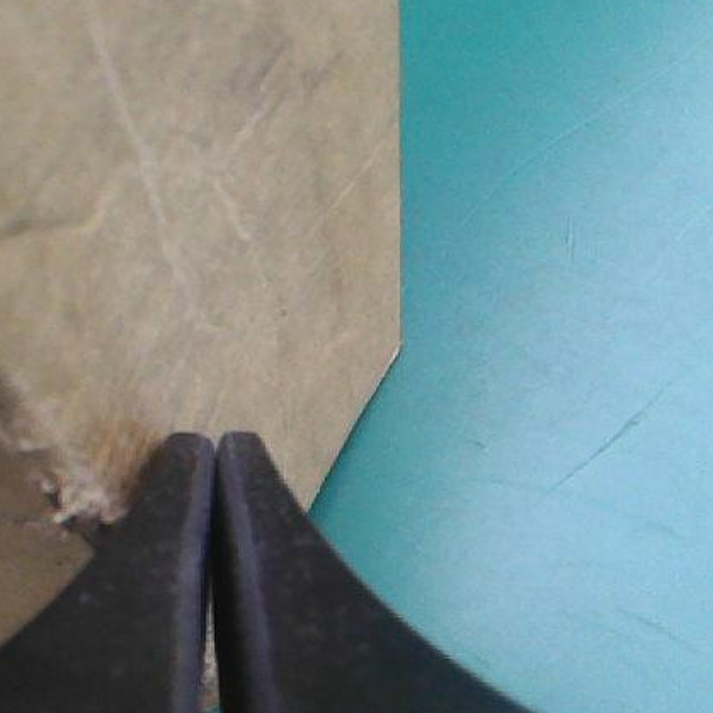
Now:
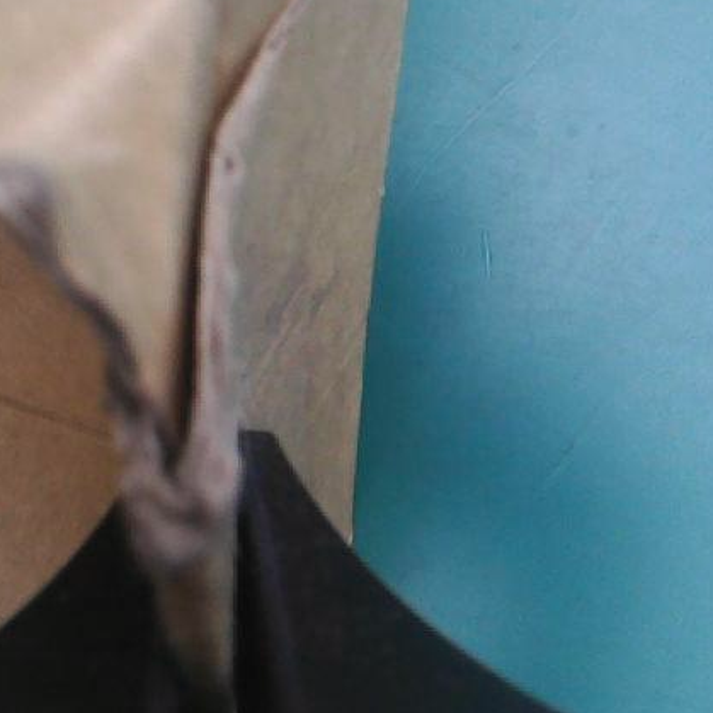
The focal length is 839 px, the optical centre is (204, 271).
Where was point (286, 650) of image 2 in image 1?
on the gripper
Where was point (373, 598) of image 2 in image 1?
on the gripper
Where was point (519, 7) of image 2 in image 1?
[623, 63]
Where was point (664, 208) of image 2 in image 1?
out of view
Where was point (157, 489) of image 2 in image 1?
on the gripper
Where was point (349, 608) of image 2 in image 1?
on the gripper
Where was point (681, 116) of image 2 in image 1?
out of view
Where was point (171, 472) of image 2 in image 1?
on the gripper
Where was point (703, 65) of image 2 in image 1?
out of view
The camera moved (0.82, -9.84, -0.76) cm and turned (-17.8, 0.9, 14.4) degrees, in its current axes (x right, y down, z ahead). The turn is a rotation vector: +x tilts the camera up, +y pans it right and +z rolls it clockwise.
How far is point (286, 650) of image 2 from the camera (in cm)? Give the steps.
Same point in image 1: it moves with the camera, so can't triangulate
Estimated depth ≈ 6.9 cm
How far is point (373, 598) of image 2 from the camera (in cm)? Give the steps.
Same point in image 1: it moves with the camera, so can't triangulate
Estimated depth ≈ 7.8 cm
